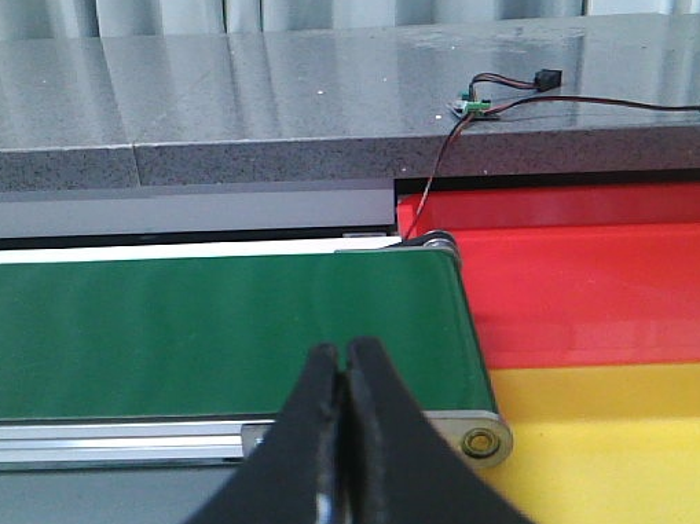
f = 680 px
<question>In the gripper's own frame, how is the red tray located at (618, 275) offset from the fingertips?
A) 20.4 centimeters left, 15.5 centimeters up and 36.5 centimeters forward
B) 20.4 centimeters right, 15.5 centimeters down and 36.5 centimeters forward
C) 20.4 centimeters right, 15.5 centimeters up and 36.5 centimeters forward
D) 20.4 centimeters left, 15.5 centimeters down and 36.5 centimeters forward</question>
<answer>B</answer>
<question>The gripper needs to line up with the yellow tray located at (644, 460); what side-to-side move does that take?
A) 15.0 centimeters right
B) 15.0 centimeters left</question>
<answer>A</answer>
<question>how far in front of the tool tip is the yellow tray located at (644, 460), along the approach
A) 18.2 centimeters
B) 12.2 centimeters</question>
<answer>A</answer>
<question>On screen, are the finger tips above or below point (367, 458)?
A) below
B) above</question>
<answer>B</answer>
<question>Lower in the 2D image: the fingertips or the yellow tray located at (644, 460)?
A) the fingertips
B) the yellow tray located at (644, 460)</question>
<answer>B</answer>
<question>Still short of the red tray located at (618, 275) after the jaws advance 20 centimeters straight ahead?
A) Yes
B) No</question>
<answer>A</answer>
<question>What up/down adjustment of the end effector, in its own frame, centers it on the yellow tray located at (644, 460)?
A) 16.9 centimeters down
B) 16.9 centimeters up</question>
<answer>A</answer>
